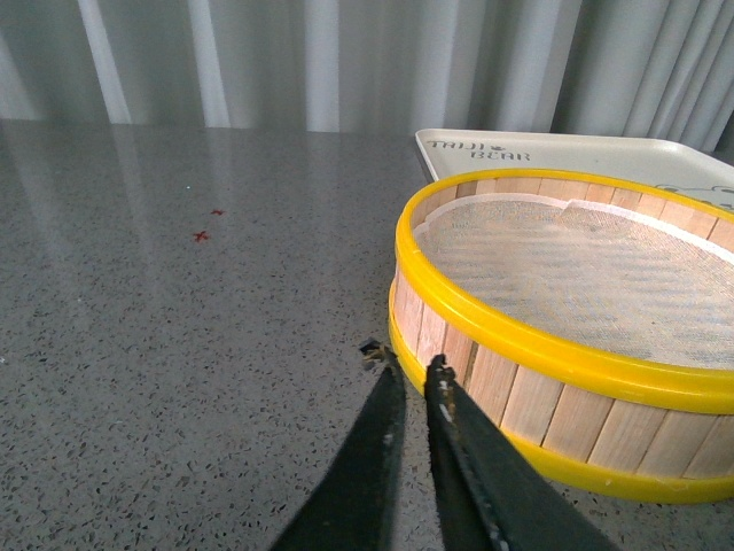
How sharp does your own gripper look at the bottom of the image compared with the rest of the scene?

Blurry and out of focus

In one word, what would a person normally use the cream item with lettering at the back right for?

Carrying

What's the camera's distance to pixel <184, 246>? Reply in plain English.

Approximately 13.9 inches.

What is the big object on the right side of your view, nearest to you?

It is a round, open container with pale wooden slatted sides and yellow bands around its top and bottom.

